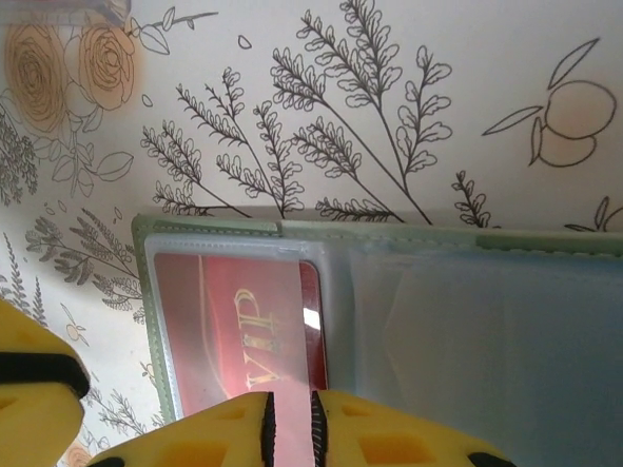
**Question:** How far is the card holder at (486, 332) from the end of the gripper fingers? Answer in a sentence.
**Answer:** Distance from the claw tips to the card holder at (486, 332) is estimated at 45 millimeters.

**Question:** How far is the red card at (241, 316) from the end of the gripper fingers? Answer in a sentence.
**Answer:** Distance from the claw tips to the red card at (241, 316) is estimated at 32 millimeters.

